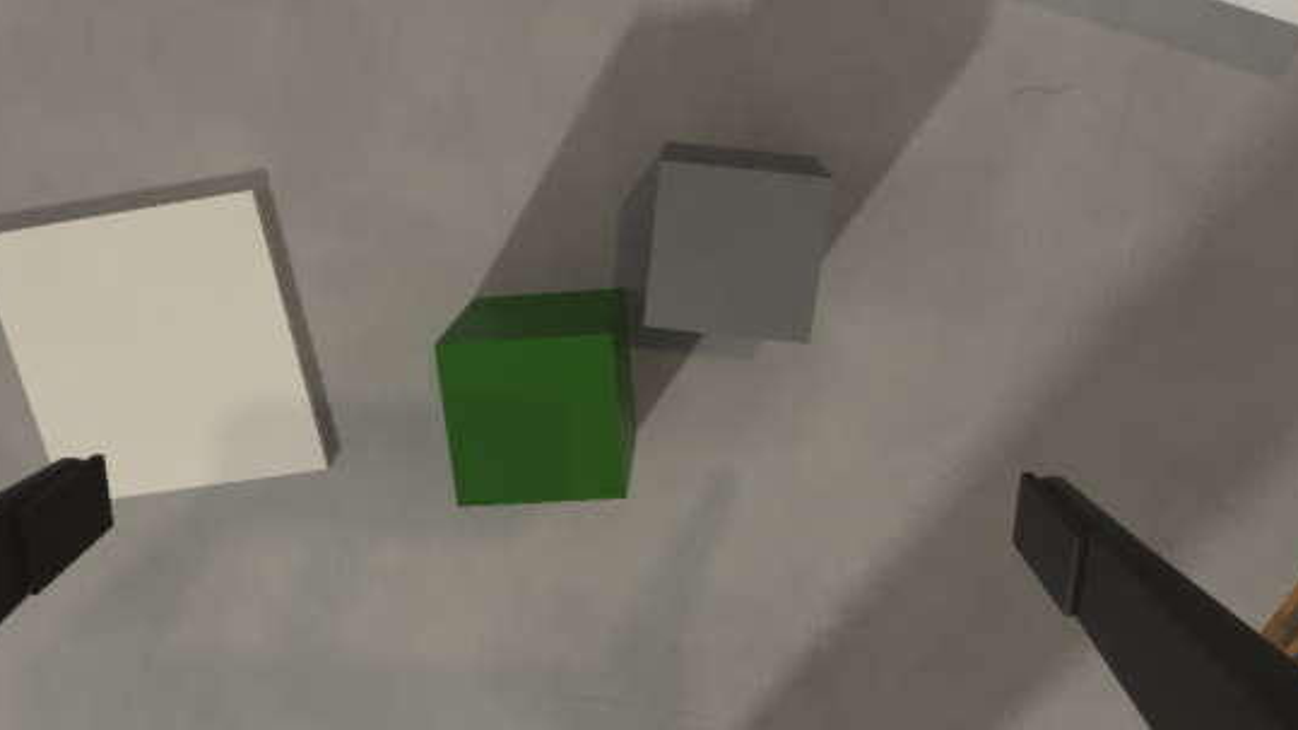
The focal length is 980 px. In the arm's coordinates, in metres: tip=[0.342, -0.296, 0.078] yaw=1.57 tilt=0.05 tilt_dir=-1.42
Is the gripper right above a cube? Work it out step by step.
Cube: pixel (538, 398)
Going straight down, the gripper lands at: (627, 272)
Error right in the picture ≈ -0.016 m
Error up in the picture ≈ -0.018 m
Picture right, in the arm's axes = (cos(yaw), sin(yaw)) = (cos(1.57), sin(1.57)) = (0.001, 1.000)
Picture up, in the arm's axes = (-sin(yaw), cos(yaw)) = (-1.000, 0.001)
Move = error right × picture right + error up × picture up = -0.016 × (0.001, 1.000) + (-0.018) × (-1.000, 0.001) = (0.018, -0.016) m
New position = tip + move = (0.342, -0.296) + (0.018, -0.016) = (0.360, -0.312) m
Distance to move = √(0.018² + (-0.016)²) = 0.024 m
Lined up (within 0.02 m)? 0.024 ≥ 0.02, so no
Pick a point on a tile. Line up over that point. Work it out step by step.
Tile: pixel (160, 343)
Going straight down, the gripper lands at: (627, 272)
Error right in the picture ≈ -0.114 m
Error up in the picture ≈ -0.020 m
Picture right, in the arm's axes = (cos(yaw), sin(yaw)) = (cos(1.57), sin(1.57)) = (0.001, 1.000)
Picture up, in the arm's axes = (-sin(yaw), cos(yaw)) = (-1.000, 0.001)
Move = error right × picture right + error up × picture up = -0.114 × (0.001, 1.000) + (-0.020) × (-1.000, 0.001) = (0.020, -0.114) m
New position = tip + move = (0.342, -0.296) + (0.020, -0.114) = (0.362, -0.410) m
Distance to move = √(0.020² + (-0.114)²) = 0.116 m
Lined up before moving (within 0.02 m)? 0.116 ≥ 0.02, so no
